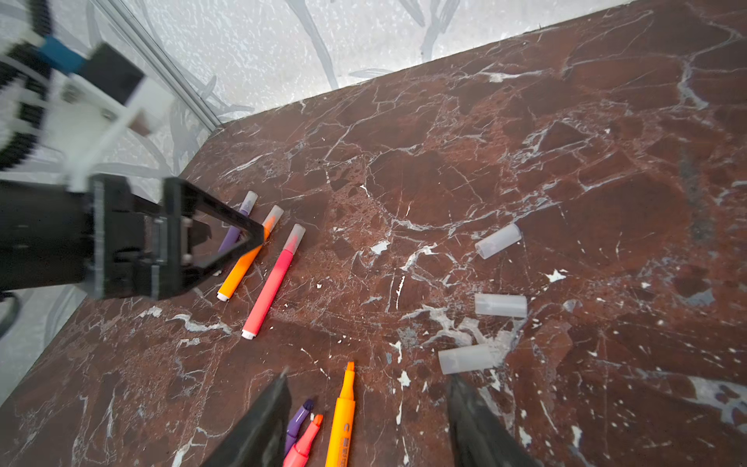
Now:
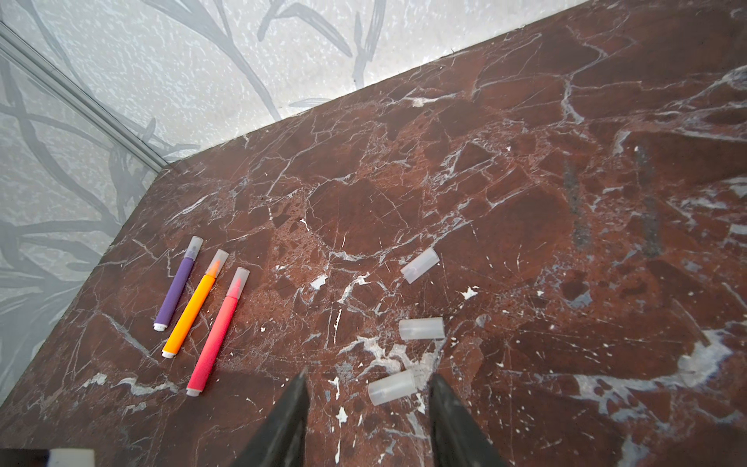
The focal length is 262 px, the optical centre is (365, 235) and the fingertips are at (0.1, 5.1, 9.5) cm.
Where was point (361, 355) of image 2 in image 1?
[426, 323]
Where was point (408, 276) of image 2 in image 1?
[484, 251]
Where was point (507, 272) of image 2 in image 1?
[603, 259]
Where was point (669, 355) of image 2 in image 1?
out of view
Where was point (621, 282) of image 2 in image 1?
out of view
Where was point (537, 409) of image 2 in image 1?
[639, 406]
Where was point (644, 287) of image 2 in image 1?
out of view
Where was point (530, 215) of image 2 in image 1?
[634, 202]
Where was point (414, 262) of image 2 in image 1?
[490, 238]
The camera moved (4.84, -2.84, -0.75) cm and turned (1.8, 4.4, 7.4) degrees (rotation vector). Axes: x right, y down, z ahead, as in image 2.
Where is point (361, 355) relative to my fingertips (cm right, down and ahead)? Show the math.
Match in image 1: (426, 323)
Lens distortion: small
Corrected for the turn = (426, 323) rotated by (-1.8, -4.4, -7.4) degrees = (417, 323)
Parallax in x = 417 - 361 = 56 px
Pixels from centre = 417 - 365 = 52 px
Depth = (focal length * move right - pixels from centre * move ahead) / parallax = (262 * 4.84 - 52 * (-0.75)) / 56 = (1268.08 - (-39)) / 56 = 1307.08 / 56 = 23.3 cm
Right of the camera: about -0.4 cm
Down from the camera: about 10.0 cm
From the fingertips = (right, down, depth) - fingertips = (-0.4, 10.0, 23.3) - (0.1, 5.1, 9.5) = (-0.5, 4.9, 13.8) cm
Between the fingers? no
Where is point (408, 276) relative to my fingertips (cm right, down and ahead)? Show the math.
Match in image 1: (484, 251)
Lens distortion: small
Corrected for the turn = (484, 251) rotated by (-1.8, -4.4, -7.4) degrees = (462, 245)
Parallax in x = 462 - 408 = 54 px
Pixels from centre = 462 - 365 = 97 px
Depth = (focal length * move right - pixels from centre * move ahead) / parallax = (262 * 4.84 - 97 * (-0.75)) / 54 = (1268.08 - (-72.75)) / 54 = 1340.83 / 54 = 24.8 cm
Right of the camera: about 4.1 cm
Down from the camera: about 3.6 cm
From the fingertips = (right, down, depth) - fingertips = (4.1, 3.6, 24.8) - (0.1, 5.1, 9.5) = (4.0, -1.5, 15.3) cm
Between the fingers? no
